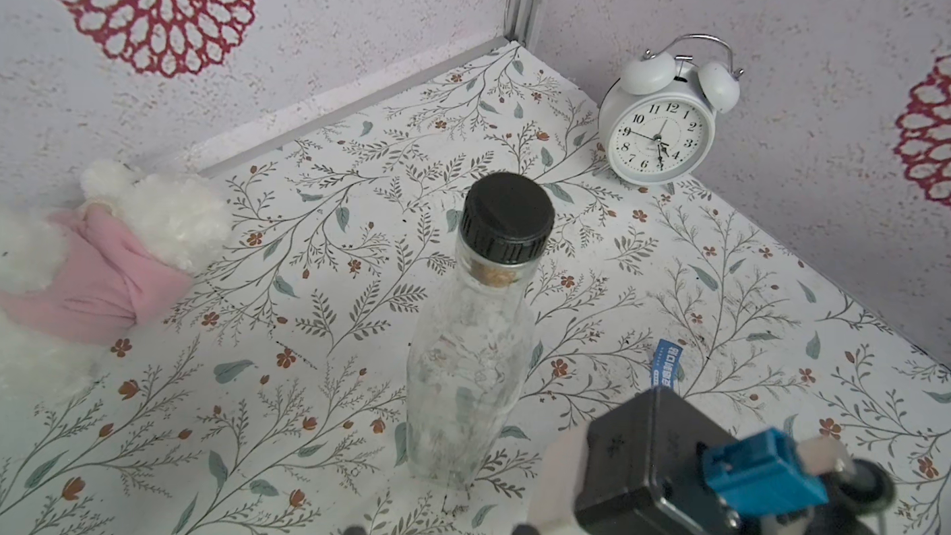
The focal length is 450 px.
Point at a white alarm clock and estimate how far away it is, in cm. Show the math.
Position in the image: (668, 96)
Edge pixels: (619, 79), (714, 133)
Span in the image = √((714 − 619)² + (133 − 79)²) = 109 px
Physical span ≈ 11.0 cm
Distance = focal length × physical span ÷ span in the image = 450 × 11.0 ÷ 109 = 45.4 cm
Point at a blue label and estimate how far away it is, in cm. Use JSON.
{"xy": [668, 352], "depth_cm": 41.3}
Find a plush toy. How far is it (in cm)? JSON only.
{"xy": [8, 326], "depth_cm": 29.9}
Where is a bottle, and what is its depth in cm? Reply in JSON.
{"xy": [471, 345], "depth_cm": 19.0}
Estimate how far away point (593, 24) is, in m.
0.610
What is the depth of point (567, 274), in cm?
45.2
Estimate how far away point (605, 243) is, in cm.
47.4
